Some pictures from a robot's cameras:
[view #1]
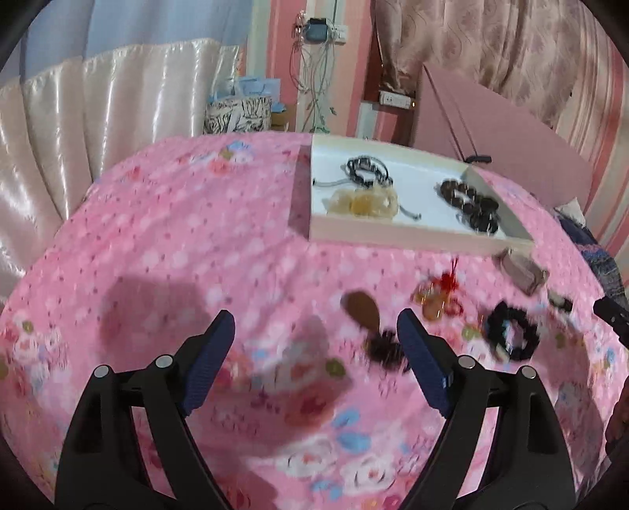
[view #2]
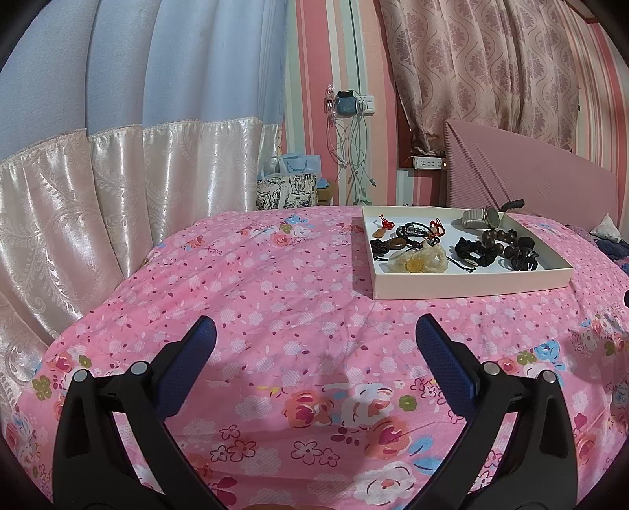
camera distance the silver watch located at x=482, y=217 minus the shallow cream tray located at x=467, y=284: 15.4 cm
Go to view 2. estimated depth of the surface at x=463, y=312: 22.2 cm
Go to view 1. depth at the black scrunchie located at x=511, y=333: 17.5 cm
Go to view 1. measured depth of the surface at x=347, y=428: 12.1 cm
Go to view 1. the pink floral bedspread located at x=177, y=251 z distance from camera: 20.7 cm
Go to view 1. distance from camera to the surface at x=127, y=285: 17.1 cm
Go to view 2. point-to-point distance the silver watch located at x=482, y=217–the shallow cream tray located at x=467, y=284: 24.0 cm
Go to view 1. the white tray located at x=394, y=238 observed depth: 23.8 cm
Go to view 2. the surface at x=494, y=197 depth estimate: 93.6 cm
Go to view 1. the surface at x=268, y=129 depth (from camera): 70.5 cm
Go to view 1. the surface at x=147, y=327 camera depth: 15.1 cm
